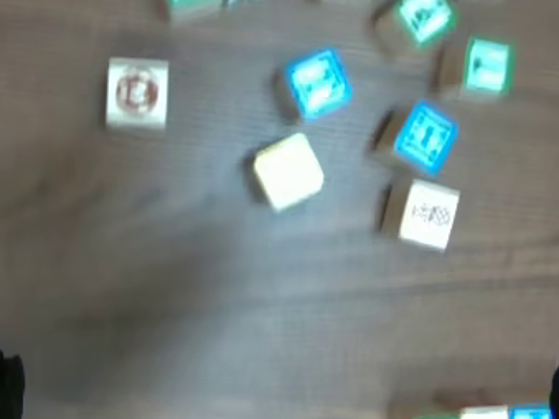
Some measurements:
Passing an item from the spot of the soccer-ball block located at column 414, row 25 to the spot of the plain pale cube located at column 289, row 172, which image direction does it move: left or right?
Left.
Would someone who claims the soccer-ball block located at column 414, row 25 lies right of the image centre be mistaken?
No.
